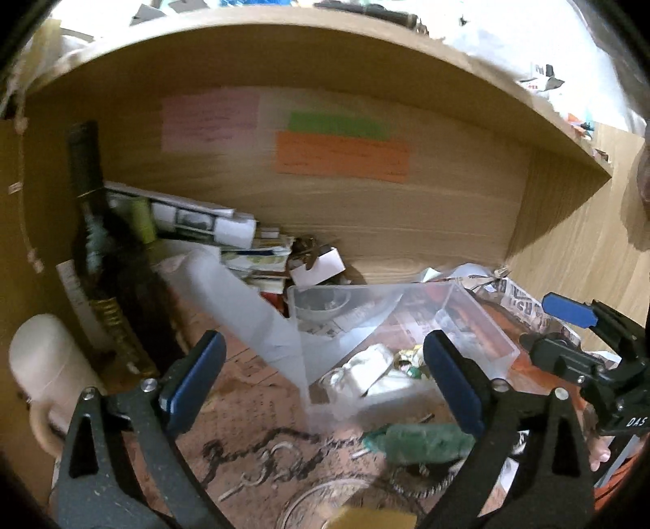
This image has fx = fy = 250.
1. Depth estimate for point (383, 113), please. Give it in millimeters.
316 millimeters.
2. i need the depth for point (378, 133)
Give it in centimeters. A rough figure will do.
33 centimeters.
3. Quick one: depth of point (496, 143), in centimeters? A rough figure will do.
35 centimeters.
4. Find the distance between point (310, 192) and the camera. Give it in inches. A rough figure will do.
14 inches.
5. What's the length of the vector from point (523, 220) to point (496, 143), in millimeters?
190 millimeters.
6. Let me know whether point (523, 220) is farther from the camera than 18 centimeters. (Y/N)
Y.
